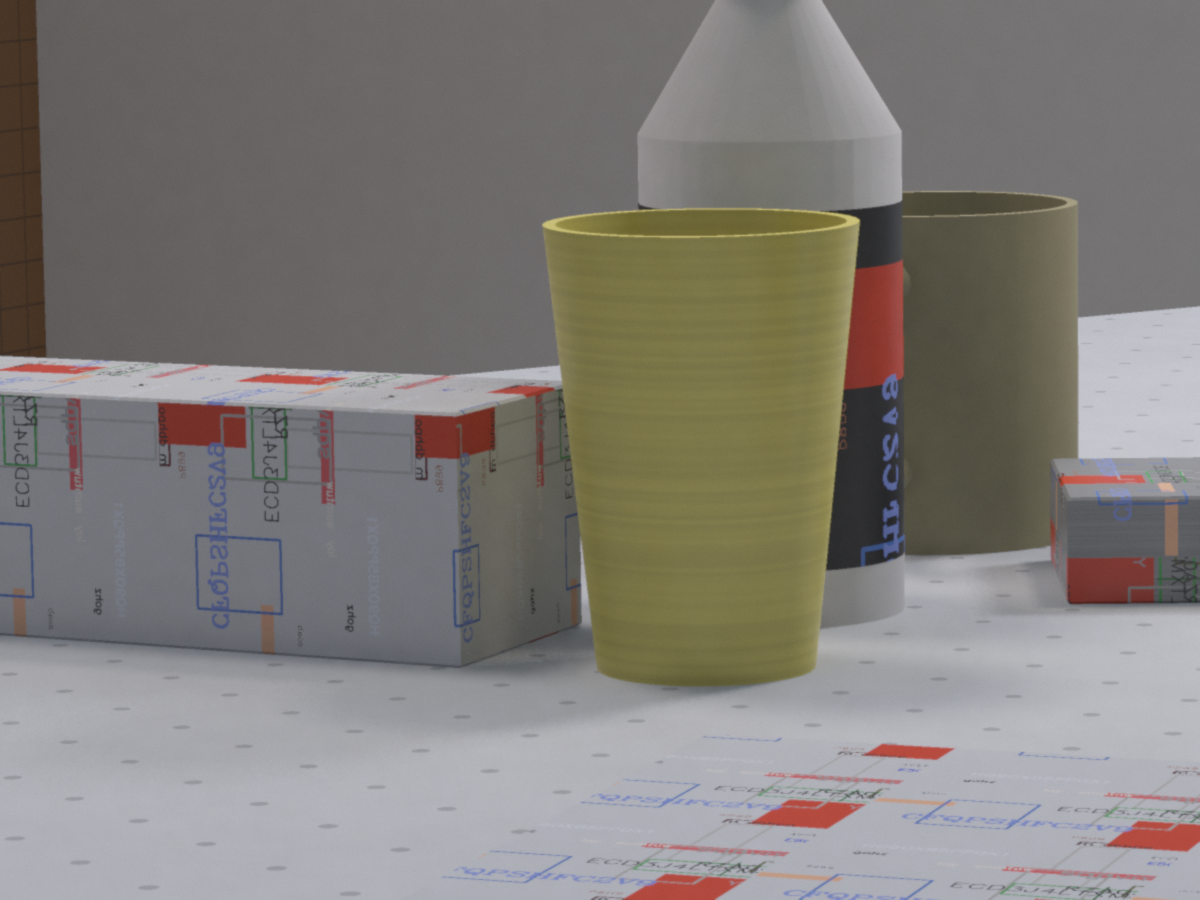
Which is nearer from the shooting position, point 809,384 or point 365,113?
point 809,384

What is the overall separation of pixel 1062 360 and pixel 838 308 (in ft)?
0.74

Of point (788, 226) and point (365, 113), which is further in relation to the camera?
point (365, 113)

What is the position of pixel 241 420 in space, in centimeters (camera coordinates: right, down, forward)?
(-9.1, -0.7, 130.8)

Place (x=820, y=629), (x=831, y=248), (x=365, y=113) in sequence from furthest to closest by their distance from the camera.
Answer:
(x=365, y=113) → (x=820, y=629) → (x=831, y=248)

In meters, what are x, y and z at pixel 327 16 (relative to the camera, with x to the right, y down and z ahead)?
(-0.295, -0.469, 5.558)

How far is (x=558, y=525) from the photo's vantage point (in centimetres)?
133.5

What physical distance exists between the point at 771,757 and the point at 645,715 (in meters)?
0.06

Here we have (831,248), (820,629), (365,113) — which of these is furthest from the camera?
(365,113)

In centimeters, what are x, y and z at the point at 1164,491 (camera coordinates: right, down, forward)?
(15.1, 1.1, 137.6)

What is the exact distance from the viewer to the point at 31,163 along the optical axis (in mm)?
5762

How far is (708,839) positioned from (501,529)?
9.35 inches

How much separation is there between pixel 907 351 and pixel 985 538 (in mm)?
58

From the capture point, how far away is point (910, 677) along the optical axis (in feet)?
4.16

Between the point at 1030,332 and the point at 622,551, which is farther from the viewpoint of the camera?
the point at 1030,332

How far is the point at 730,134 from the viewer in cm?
132.5

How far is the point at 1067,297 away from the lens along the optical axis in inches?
57.96

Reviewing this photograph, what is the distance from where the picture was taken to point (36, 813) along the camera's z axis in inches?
44.09

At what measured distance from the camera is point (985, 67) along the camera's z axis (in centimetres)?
516.6

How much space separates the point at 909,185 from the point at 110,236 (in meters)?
1.00

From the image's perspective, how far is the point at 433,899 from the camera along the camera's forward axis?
1.03 m

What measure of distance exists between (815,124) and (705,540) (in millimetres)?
133

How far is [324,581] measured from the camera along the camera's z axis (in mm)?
1303
